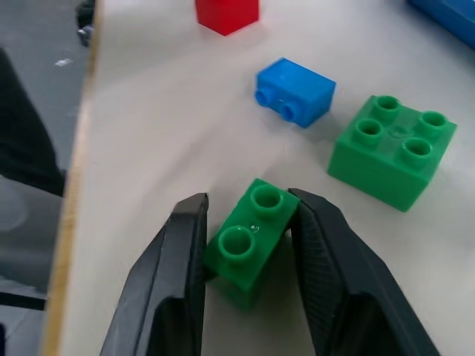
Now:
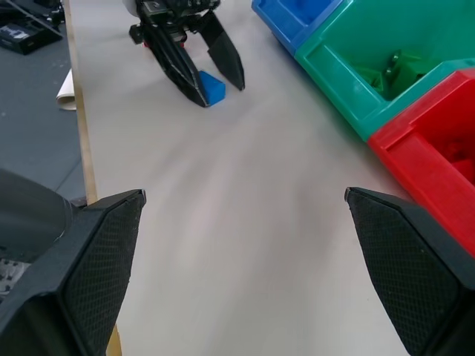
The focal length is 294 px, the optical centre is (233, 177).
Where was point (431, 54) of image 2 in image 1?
out of view
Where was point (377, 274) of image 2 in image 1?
on the gripper
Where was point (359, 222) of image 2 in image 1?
on the gripper
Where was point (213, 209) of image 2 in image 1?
out of view
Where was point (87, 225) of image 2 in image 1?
on the gripper
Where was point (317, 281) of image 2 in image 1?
out of view
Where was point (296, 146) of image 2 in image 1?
out of view
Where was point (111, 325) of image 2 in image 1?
on the gripper
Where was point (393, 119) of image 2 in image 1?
out of view
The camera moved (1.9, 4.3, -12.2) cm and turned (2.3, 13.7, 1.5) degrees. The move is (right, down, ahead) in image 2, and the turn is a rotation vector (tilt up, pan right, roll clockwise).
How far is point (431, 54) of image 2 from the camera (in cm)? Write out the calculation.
Match in image 1: out of view, so can't triangulate
Depth by eye ≈ 29.7 cm
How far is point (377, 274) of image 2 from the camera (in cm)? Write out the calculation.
Match in image 1: it moves with the camera, so can't triangulate
Depth by eye ≈ 8.2 cm
